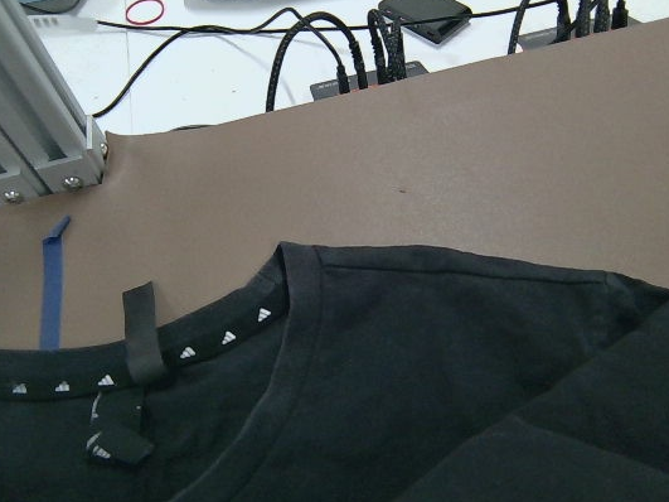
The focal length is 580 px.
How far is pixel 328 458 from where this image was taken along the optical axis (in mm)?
233

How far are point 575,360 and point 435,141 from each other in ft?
0.451

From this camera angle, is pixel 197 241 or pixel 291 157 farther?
pixel 291 157

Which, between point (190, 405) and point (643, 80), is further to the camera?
point (643, 80)

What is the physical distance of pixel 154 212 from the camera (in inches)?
12.20

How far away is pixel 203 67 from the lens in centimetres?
53.2

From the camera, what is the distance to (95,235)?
12.00 inches

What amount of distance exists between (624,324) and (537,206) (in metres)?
0.073

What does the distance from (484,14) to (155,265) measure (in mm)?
390

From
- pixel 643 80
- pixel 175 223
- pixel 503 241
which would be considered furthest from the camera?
pixel 643 80

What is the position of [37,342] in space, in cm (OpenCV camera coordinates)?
(-14.3, 4.4, 27.5)

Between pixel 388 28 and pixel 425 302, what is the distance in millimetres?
219

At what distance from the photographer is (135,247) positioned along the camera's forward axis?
299 mm

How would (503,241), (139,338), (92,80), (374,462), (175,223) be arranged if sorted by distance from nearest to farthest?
1. (374,462)
2. (139,338)
3. (503,241)
4. (175,223)
5. (92,80)

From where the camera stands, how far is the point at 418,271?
0.273m

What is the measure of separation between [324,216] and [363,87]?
18.1 centimetres

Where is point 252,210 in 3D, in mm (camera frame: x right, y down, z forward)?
(-43, -22, 306)

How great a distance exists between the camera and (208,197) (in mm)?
313

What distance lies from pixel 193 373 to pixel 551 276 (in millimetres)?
166

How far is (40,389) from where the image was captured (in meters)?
0.257

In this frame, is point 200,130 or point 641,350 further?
point 200,130

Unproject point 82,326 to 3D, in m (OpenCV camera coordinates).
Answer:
(-0.122, 0.036, 0.278)

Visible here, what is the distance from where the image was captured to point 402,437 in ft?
0.772
